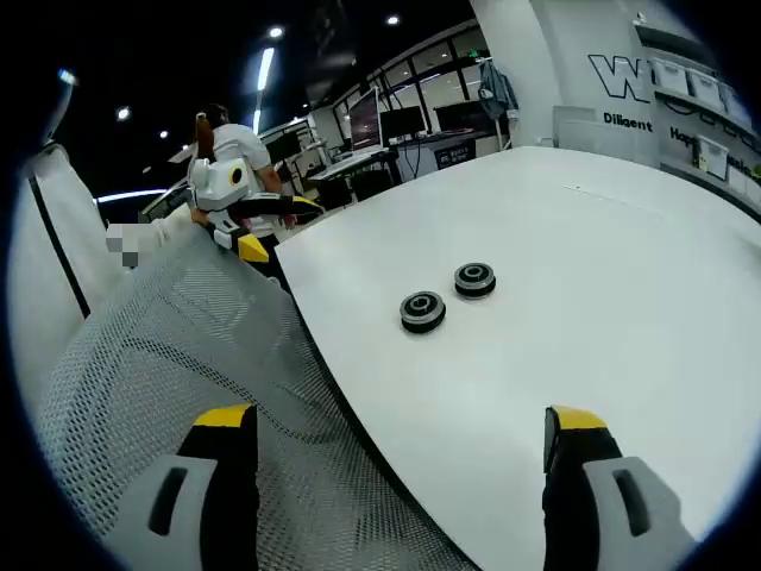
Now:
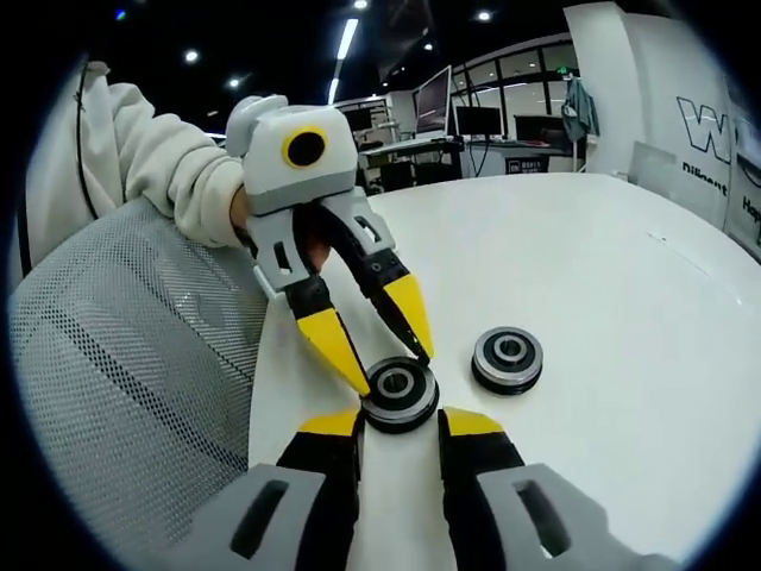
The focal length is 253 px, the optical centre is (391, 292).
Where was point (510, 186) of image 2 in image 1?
[446, 179]
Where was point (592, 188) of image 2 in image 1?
[515, 162]
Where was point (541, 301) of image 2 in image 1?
[486, 249]
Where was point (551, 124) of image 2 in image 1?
[470, 108]
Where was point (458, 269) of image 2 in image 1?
[427, 246]
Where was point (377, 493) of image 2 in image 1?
[436, 361]
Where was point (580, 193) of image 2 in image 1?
[504, 169]
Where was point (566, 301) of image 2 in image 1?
[502, 245]
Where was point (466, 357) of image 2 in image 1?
[451, 287]
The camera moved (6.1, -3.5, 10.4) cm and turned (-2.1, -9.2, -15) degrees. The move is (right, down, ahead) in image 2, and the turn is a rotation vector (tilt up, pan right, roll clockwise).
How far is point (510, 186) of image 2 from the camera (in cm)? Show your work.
In image 1: (446, 179)
Lens distortion: too large to triangulate
Depth by eye: about 50.6 cm
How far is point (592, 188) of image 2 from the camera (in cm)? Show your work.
In image 1: (515, 162)
Lens distortion: too large to triangulate
Depth by eye: about 48.0 cm
